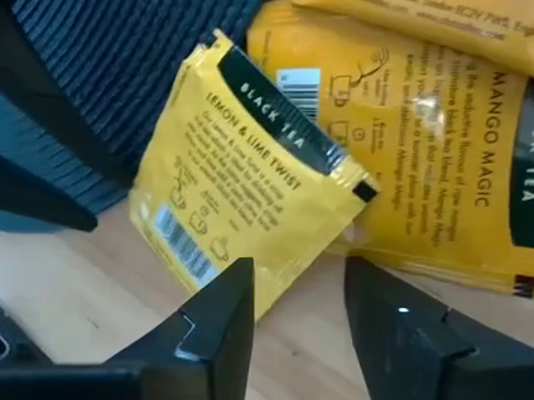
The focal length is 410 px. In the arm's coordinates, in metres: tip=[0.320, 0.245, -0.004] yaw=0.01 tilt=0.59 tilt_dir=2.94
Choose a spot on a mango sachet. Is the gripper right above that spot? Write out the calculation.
Mango sachet: pixel (462, 149)
Spot straight below the gripper: (309, 279)
Error right in the picture: about 0.033 m
Error up in the picture: about 0.036 m
Picture right, in the arm's axes = (cos(yaw), sin(yaw)) = (cos(0.01), sin(0.01)) = (1.000, 0.010)
Picture up, in the arm's axes = (-sin(yaw), cos(yaw)) = (-0.010, 1.000)
Move = error right * picture right + error up * picture up = 0.033 * (1.000, 0.010) + 0.036 * (-0.010, 1.000) = (0.033, 0.036) m
Target = tip + move = (0.320, 0.245) + (0.033, 0.036) = (0.353, 0.281) m
Length of the move = sqrt(0.033^2 + 0.036^2) = 0.049 m
Lined up (within 0.02 m)? 0.049 >= 0.02, so no
